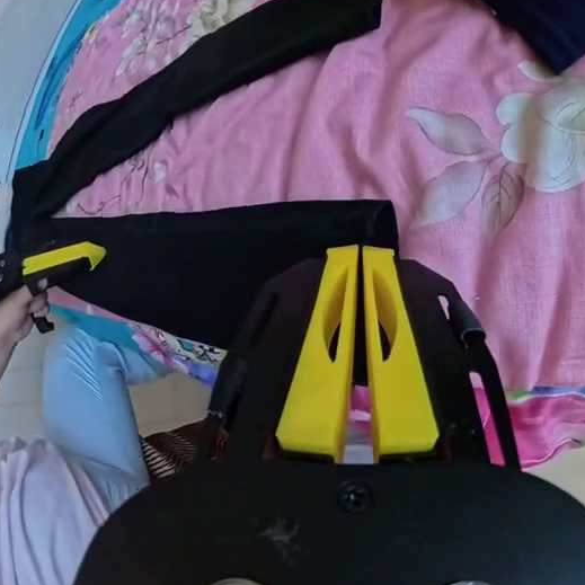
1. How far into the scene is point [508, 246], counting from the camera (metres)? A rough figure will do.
0.16
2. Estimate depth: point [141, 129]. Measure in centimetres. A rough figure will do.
38
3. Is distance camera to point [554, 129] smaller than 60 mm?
no
